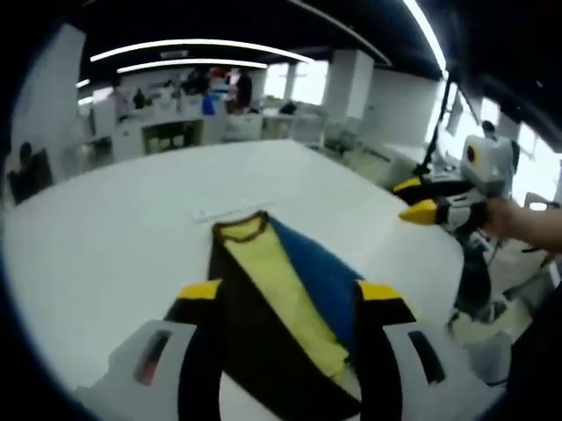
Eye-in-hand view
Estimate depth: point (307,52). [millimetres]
~3971 mm
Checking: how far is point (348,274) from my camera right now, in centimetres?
~33.2 cm
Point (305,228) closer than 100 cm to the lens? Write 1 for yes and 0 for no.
1
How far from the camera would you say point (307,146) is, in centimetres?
~231.3 cm
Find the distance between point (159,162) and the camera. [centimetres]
~67.2 cm
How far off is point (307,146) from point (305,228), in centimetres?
~202.7 cm
